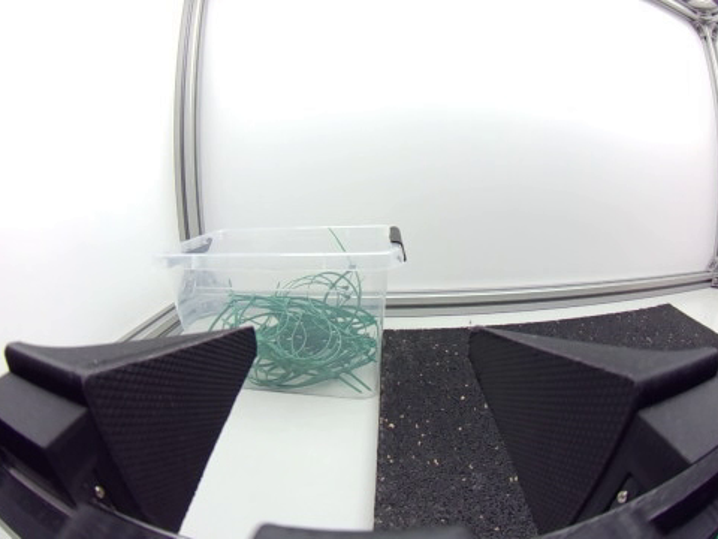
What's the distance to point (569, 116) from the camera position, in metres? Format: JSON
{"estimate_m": 0.52}
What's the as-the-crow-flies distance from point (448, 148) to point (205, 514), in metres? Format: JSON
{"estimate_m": 0.62}
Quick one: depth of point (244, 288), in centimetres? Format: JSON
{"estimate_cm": 34}
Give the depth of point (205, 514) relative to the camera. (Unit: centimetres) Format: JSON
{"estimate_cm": 20}
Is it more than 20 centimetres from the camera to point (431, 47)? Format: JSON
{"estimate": true}
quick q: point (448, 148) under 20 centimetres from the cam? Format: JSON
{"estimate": false}
